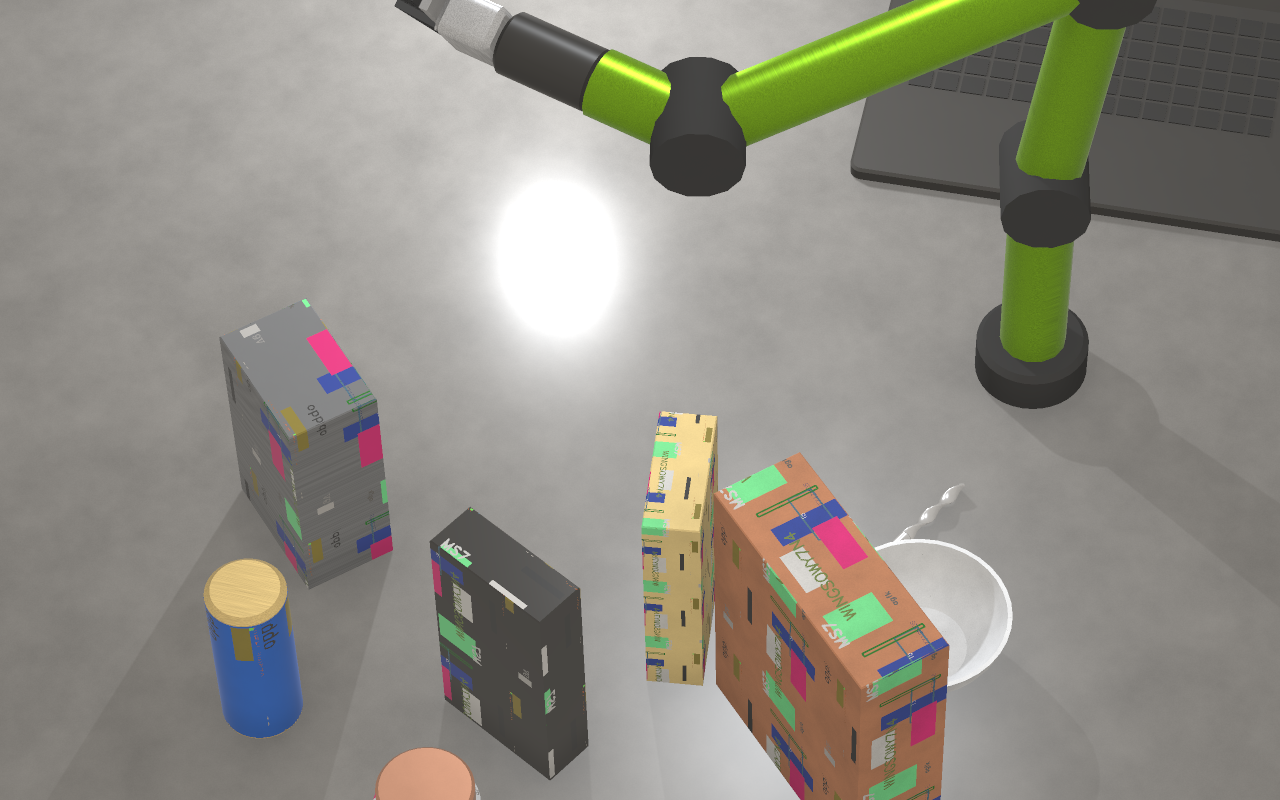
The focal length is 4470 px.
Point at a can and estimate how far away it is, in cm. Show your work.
Pixel: (253, 648)
Edge pixels: (213, 654), (294, 642)
Span in the image = sqrt((294 - 213)**2 + (654 - 642)**2) = 82 px
Real span ~ 5.1 cm
Depth = focal length * real span / span in the image = 4470 * 5.1 / 82 = 278.0 cm
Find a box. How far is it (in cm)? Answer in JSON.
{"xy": [680, 548], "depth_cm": 281.8}
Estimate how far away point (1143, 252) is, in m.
3.159
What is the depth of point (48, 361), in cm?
311.8
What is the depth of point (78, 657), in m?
2.960
